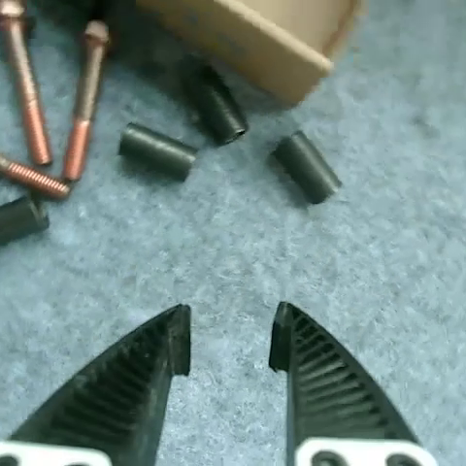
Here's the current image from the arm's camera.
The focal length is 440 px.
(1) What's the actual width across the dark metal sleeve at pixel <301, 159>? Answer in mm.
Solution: 17
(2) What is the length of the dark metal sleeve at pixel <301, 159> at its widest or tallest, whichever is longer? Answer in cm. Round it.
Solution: 4
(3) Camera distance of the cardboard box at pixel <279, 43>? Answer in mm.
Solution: 171
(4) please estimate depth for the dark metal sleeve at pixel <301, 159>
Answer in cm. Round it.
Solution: 21
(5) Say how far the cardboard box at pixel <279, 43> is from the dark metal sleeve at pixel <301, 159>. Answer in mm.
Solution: 58
